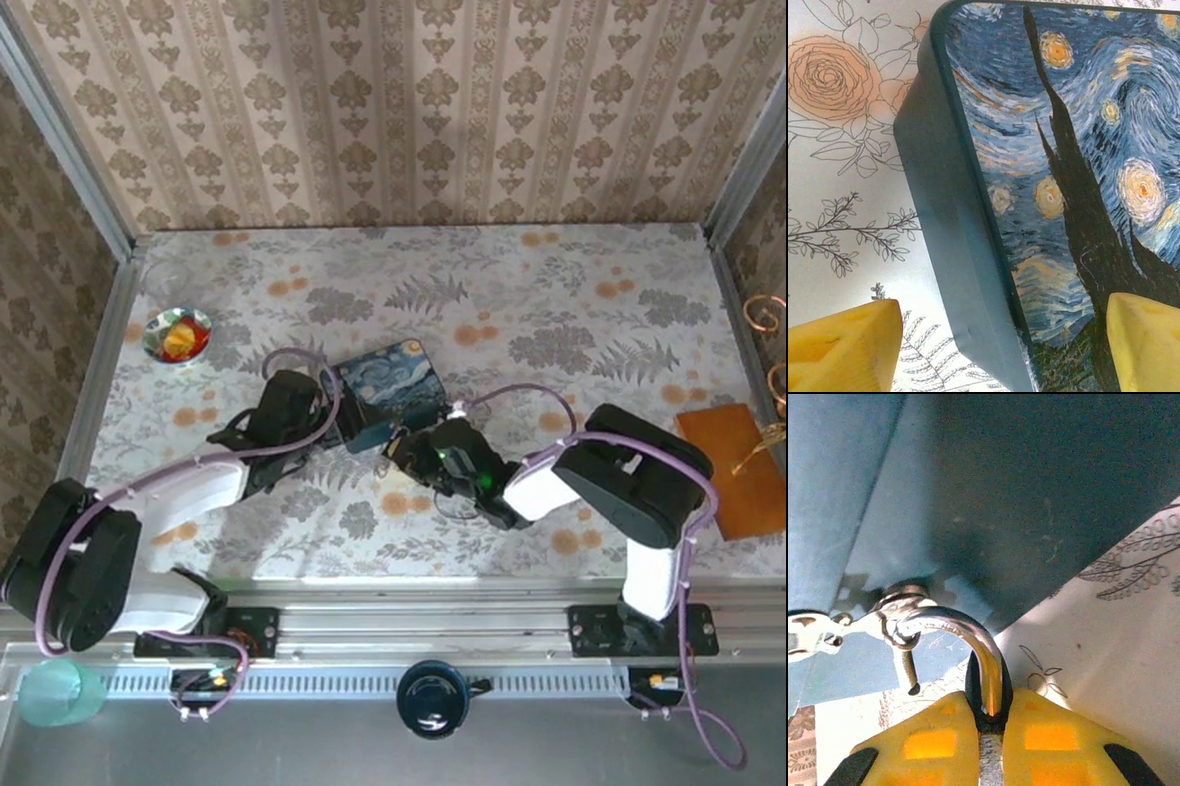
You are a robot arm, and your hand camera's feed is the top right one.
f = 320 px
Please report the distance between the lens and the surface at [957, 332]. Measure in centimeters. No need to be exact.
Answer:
14 centimeters
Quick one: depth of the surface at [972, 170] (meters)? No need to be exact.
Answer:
0.08 meters
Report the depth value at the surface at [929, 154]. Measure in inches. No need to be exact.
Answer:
4 inches
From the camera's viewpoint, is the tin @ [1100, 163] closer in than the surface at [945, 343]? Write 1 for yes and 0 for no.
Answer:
1
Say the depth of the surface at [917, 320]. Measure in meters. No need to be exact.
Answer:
0.14 meters
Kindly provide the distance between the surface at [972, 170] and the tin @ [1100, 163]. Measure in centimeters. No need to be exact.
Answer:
4 centimeters
